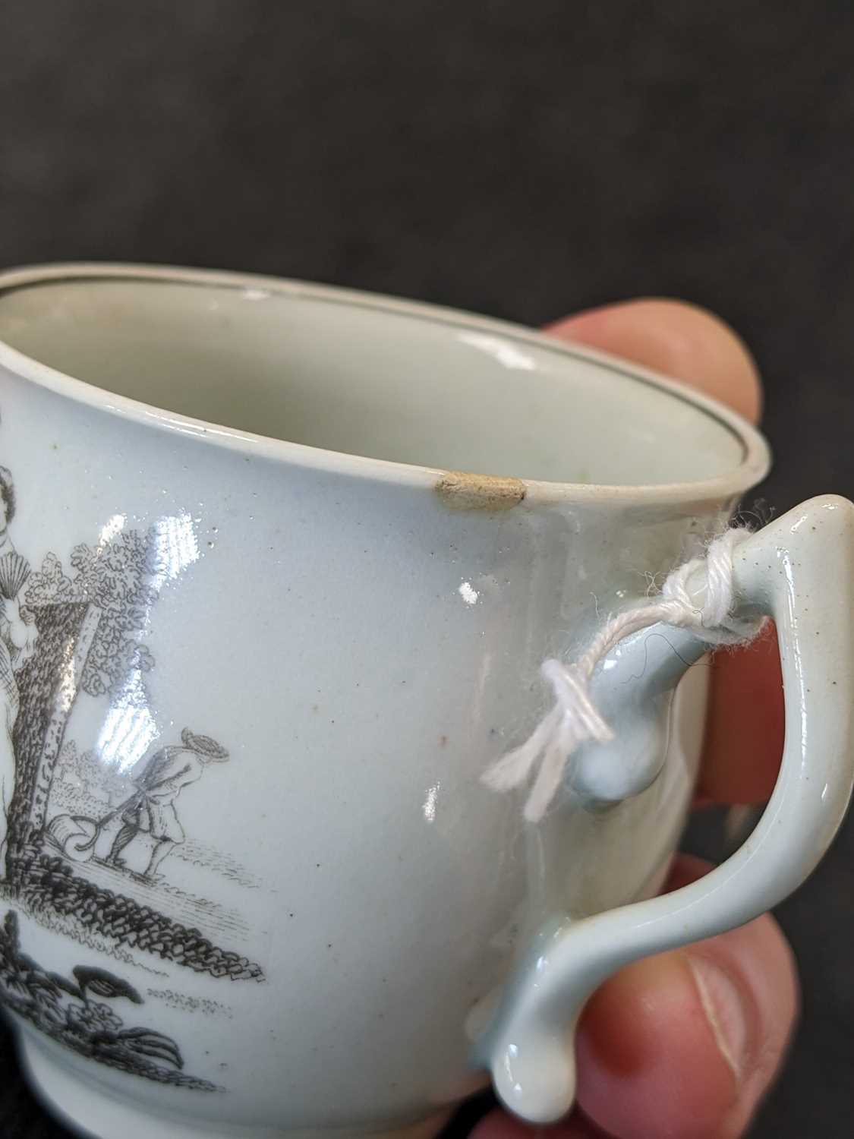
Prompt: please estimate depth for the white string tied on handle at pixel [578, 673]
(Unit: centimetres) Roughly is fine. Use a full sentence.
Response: The white string tied on handle at pixel [578, 673] lies at roughly 16 centimetres from the camera.

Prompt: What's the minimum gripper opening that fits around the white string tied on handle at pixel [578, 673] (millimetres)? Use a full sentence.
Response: A gripper closing on the white string tied on handle at pixel [578, 673] needs an opening of about 8 millimetres.

